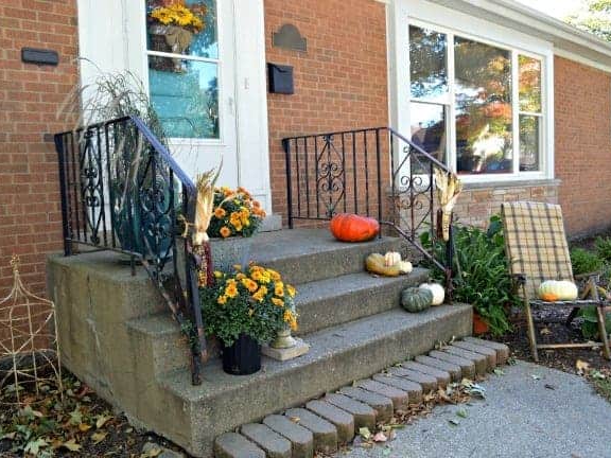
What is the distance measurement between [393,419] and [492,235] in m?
2.66

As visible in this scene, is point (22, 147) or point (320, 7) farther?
point (320, 7)

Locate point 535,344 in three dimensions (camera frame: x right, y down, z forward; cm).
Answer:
(144, 72, 363)

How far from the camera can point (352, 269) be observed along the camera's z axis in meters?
3.88

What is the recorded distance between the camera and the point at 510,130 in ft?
25.0

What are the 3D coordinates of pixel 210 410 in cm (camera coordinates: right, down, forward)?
(-39, 74, 236)

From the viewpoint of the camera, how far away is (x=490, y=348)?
3504 mm

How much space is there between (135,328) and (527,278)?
2.92 metres

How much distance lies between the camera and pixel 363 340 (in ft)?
9.99

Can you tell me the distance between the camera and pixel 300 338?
9.93 ft

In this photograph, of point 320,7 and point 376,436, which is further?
point 320,7

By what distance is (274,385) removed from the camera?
8.48 feet

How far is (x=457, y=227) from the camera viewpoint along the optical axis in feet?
17.1

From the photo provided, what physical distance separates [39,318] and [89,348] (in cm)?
67

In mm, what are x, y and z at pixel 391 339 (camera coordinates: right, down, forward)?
(478, 613, 3189)

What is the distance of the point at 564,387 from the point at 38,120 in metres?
3.42

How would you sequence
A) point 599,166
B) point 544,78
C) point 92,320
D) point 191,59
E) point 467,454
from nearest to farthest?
point 467,454 → point 92,320 → point 191,59 → point 544,78 → point 599,166

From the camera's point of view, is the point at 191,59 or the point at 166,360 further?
the point at 191,59

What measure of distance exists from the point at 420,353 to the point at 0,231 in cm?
256

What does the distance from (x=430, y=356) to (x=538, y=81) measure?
609 centimetres

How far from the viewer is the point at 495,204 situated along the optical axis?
23.2ft

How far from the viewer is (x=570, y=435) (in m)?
2.65

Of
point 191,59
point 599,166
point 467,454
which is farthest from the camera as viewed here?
point 599,166
